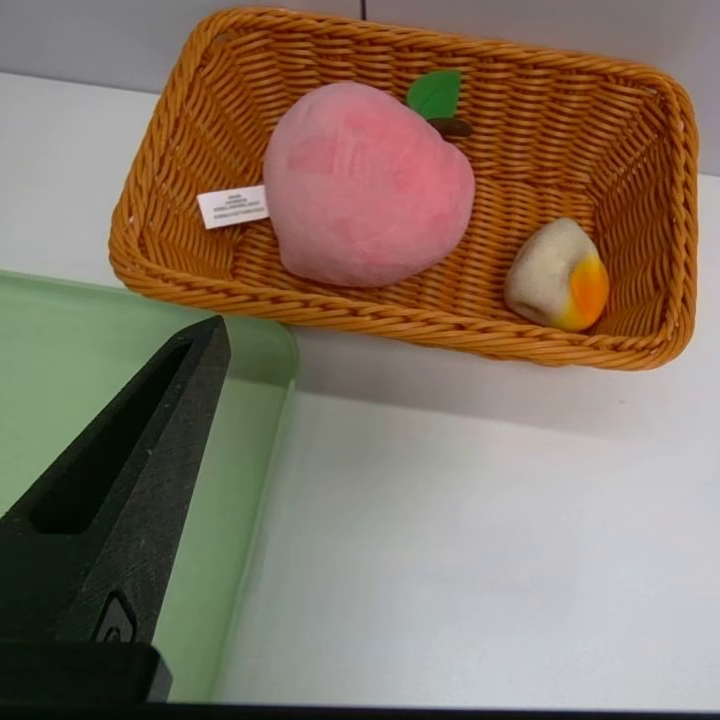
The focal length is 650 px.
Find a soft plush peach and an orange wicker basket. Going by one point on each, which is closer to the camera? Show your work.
Soft plush peach: pixel (370, 183), depth ≈ 33.4 cm
Orange wicker basket: pixel (579, 148), depth ≈ 41.8 cm
Comparison: 33.4 < 41.8
Answer: soft plush peach
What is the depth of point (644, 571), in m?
0.358
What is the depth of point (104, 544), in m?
0.070
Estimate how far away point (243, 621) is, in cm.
34.0
